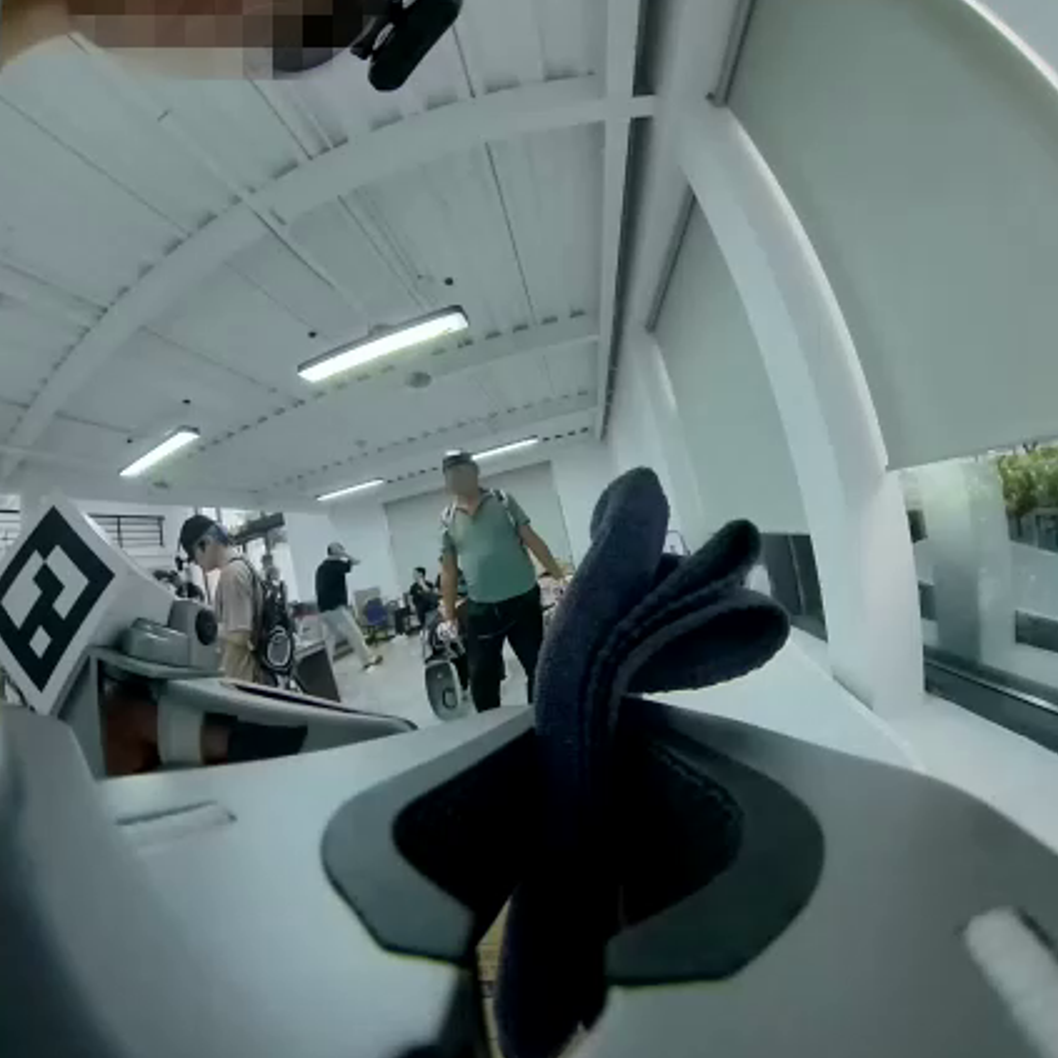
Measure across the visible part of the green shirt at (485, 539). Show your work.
True size ≈ 53.7 cm
Endpoints: (480, 502), (495, 601)
Apparent size = sqrt((495 - 480)^2 + (601 - 502)^2) = 100 px
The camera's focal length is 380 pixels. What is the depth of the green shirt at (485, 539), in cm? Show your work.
Distance = focal length * true size / apparent size = 380 * 53.7 / 100 = 204.1 cm
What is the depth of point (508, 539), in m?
2.002
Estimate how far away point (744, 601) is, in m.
0.097
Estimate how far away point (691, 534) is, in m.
2.664
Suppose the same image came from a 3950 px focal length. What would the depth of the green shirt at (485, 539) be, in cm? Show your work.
Distance = focal length * true size / apparent size = 3950 * 53.7 / 100 = 2121.2 cm
